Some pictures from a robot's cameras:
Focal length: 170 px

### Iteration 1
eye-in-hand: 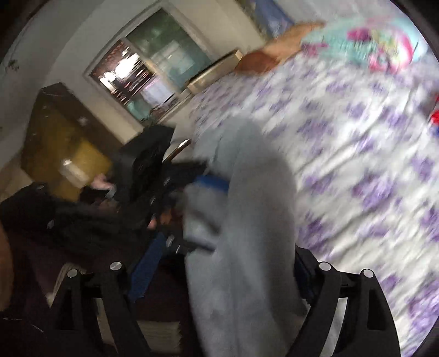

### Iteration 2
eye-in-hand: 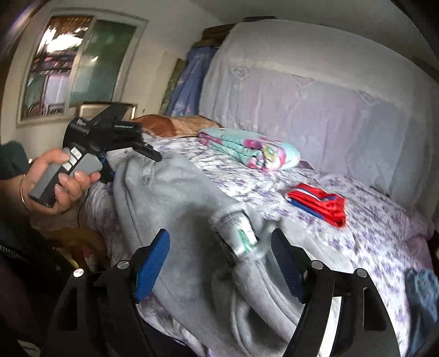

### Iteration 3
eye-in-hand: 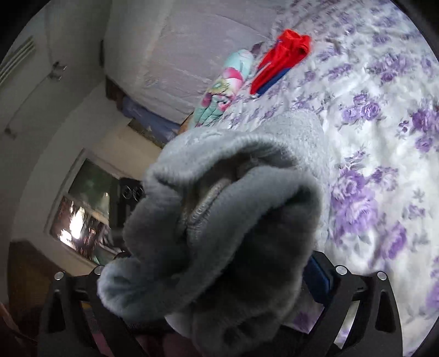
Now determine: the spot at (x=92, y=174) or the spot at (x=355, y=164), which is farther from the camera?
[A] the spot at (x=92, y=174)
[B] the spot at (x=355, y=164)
[A]
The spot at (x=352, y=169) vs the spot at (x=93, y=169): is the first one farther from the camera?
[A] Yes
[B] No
[B]
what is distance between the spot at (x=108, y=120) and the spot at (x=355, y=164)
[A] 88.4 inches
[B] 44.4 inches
[A]
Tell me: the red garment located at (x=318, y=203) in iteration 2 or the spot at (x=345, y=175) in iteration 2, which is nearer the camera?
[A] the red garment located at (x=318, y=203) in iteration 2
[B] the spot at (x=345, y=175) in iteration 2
[A]
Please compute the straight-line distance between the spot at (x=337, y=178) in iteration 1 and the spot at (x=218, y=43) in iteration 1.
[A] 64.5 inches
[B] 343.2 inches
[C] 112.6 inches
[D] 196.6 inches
[A]
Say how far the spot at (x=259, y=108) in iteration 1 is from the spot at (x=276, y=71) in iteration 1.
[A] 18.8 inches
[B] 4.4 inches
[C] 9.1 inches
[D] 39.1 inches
[C]
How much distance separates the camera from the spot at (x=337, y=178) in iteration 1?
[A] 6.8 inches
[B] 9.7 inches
[A]
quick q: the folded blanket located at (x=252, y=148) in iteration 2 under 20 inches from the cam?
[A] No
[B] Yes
[A]
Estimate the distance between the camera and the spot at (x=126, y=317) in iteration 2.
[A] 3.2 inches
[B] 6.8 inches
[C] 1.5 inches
[C]
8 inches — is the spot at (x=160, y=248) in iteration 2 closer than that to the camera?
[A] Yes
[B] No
[A]
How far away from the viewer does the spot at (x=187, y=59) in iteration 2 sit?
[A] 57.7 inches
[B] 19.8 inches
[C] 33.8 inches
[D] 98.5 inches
[A]
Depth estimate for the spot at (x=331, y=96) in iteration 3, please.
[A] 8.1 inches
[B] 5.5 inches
[B]
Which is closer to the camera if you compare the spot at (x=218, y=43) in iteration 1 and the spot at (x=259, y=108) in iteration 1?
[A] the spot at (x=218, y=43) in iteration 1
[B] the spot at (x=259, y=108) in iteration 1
[B]
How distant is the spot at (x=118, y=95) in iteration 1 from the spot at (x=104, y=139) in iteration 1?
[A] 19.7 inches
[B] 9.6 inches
[A]
